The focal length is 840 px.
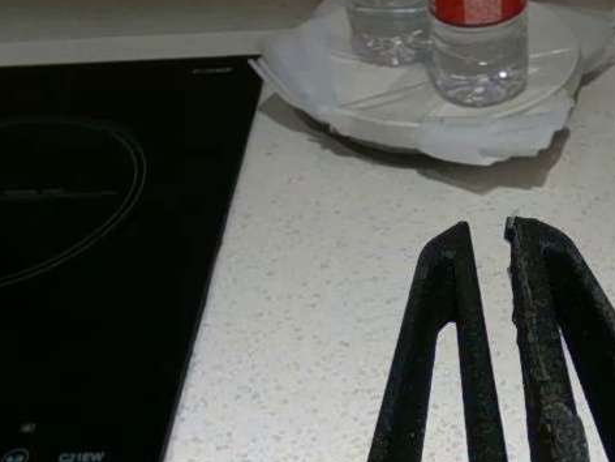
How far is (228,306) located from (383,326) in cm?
8.9

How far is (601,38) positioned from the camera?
59.9 centimetres

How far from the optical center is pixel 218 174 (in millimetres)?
573

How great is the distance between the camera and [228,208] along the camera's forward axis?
0.54 metres

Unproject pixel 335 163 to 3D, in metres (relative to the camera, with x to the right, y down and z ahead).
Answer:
(0.020, -0.044, 0.571)

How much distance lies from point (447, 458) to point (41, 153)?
15.00 inches

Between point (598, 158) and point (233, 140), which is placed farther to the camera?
point (233, 140)

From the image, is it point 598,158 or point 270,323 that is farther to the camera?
point 598,158

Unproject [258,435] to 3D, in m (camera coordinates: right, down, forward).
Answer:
(-0.022, 0.097, 0.407)

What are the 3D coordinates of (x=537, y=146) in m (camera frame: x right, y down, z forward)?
(0.138, -0.050, 0.495)

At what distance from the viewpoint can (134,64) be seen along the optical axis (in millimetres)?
701

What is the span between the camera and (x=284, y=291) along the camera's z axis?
48.2cm

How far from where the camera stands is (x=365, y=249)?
0.50m

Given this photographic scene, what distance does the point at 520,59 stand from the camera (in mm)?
540

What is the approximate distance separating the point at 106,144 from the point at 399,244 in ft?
0.77

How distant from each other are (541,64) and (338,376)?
10.72 inches

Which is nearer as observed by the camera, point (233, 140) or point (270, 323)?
point (270, 323)

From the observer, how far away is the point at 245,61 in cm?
68.6

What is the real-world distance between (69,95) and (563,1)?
38.8cm

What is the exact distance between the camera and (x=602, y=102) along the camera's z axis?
0.59 metres

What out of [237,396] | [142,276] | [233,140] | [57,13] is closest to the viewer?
[237,396]

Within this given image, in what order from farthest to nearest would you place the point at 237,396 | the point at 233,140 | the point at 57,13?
the point at 57,13
the point at 233,140
the point at 237,396

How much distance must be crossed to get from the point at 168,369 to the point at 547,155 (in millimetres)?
278
